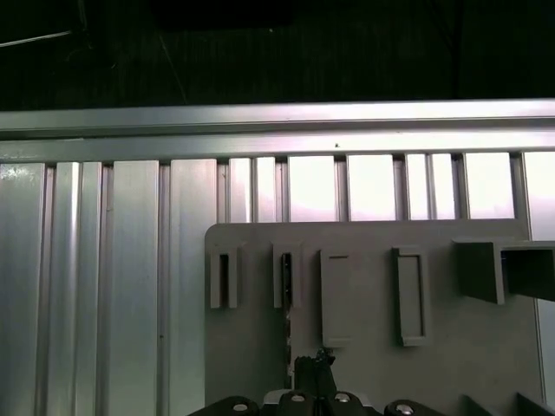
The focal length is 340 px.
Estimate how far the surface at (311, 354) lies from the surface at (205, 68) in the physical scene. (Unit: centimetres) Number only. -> 98.3
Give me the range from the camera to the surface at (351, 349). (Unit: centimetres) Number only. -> 21.4
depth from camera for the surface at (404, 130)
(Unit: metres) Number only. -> 0.231
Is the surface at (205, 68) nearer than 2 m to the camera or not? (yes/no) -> Yes.
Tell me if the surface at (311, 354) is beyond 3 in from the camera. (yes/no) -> Yes.
